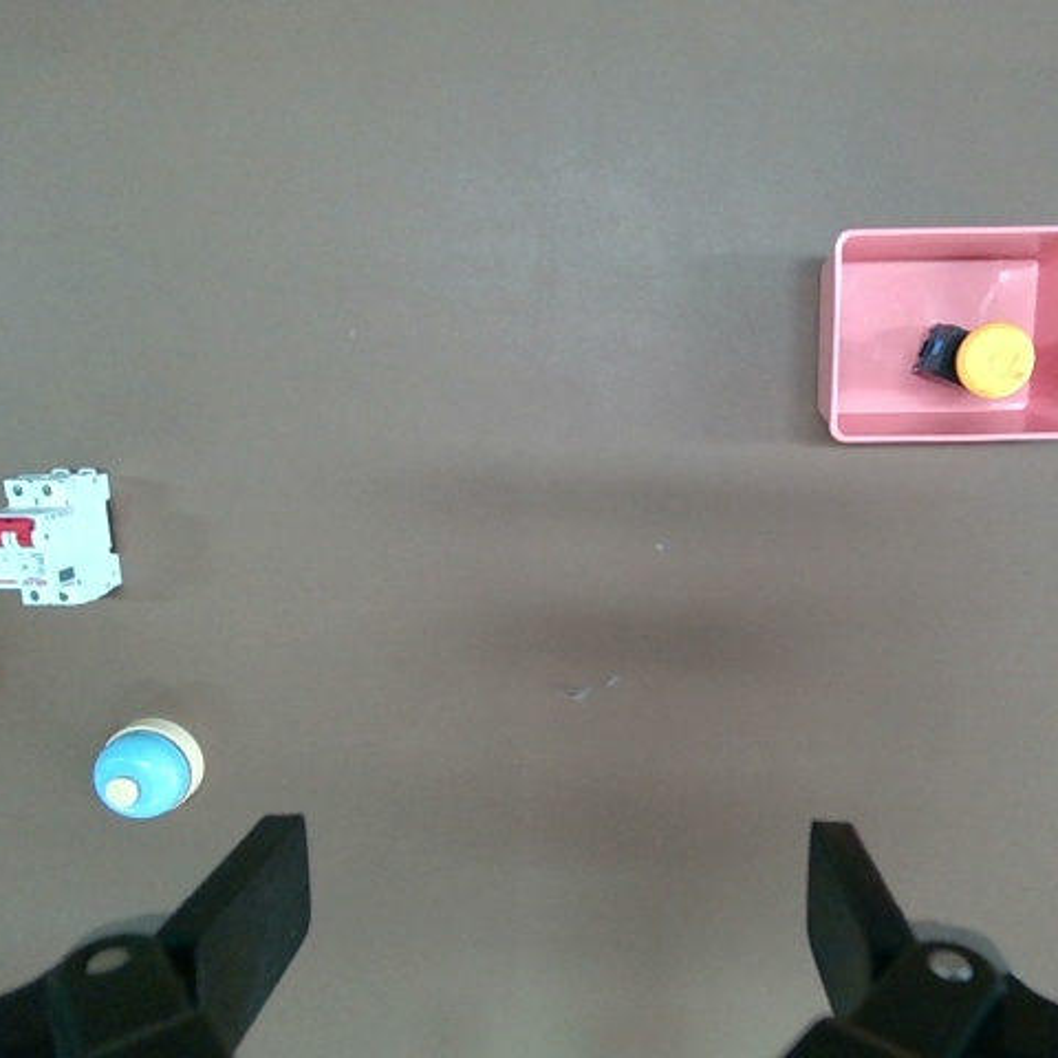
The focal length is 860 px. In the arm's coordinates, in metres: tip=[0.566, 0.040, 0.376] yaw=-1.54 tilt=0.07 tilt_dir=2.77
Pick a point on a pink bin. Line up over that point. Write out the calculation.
Pink bin: pixel (893, 281)
Going straight down, the gripper lands at: (616, 517)
Gap right in the picture: about 0.167 m
Gap up in the picture: about 0.144 m
Picture right, in the arm's axes = (cos(yaw), sin(yaw)) = (cos(-1.54), sin(-1.54)) = (0.031, -1.000)
Picture up, in the arm's axes = (-sin(yaw), cos(yaw)) = (1.000, 0.031)
Move = gap right * picture right + gap up * picture up = 0.167 * (0.031, -1.000) + 0.144 * (1.000, 0.031) = (0.149, -0.163) m
Goal = tip + move = (0.566, 0.040) + (0.149, -0.163) = (0.715, -0.123) m
Distance to move = sqrt(0.149^2 + (-0.163)^2) = 0.221 m
Lined up to begin with (within 0.02 m)? 0.221 >= 0.02, so no
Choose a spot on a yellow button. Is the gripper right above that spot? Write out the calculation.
Yellow button: pixel (997, 358)
Going straight down, the gripper lands at: (616, 517)
Gap right in the picture: about 0.198 m
Gap up in the picture: about 0.097 m
Picture right, in the arm's axes = (cos(yaw), sin(yaw)) = (cos(-1.54), sin(-1.54)) = (0.031, -1.000)
Picture up, in the arm's axes = (-sin(yaw), cos(yaw)) = (1.000, 0.031)
Move = gap right * picture right + gap up * picture up = 0.198 * (0.031, -1.000) + 0.097 * (1.000, 0.031) = (0.103, -0.195) m
Goal = tip + move = (0.566, 0.040) + (0.103, -0.195) = (0.669, -0.155) m
Distance to move = sqrt(0.103^2 + (-0.195)^2) = 0.221 m
Lined up (within 0.02 m)? 0.221 >= 0.02, so no
